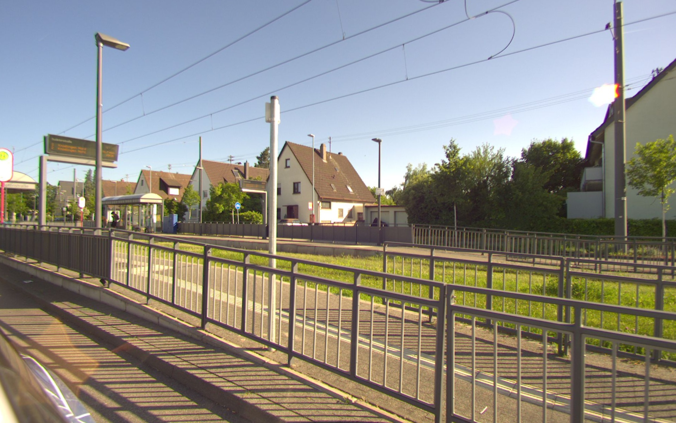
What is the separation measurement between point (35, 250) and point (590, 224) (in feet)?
76.4

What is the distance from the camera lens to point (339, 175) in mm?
44107

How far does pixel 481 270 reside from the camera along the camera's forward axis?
9.59 meters

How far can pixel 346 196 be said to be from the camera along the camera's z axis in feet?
136

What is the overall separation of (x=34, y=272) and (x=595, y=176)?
28.3 metres

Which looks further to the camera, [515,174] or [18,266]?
[515,174]

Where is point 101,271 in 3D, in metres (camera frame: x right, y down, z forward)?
(-3.92, 1.01, 5.95)

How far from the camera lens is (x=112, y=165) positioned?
10.2 metres

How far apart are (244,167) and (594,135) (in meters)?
44.7

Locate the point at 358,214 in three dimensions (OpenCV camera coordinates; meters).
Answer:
(3.10, 0.49, 41.92)

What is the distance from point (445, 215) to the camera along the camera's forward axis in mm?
23537

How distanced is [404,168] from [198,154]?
4292cm

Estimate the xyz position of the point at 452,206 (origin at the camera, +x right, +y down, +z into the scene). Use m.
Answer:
(8.09, -0.29, 23.70)

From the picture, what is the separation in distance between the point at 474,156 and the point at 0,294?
80.3 feet

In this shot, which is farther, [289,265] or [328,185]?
[328,185]

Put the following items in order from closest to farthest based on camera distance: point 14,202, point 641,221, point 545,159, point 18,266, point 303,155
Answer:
point 18,266 < point 641,221 < point 545,159 < point 303,155 < point 14,202

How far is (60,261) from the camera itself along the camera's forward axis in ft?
24.4

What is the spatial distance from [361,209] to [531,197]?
2296cm

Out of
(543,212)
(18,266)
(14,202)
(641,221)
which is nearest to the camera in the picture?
(18,266)

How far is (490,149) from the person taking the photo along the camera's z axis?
23161 mm

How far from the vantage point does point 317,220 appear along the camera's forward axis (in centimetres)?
3708

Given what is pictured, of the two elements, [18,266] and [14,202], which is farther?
[14,202]

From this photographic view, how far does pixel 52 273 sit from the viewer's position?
7587 millimetres
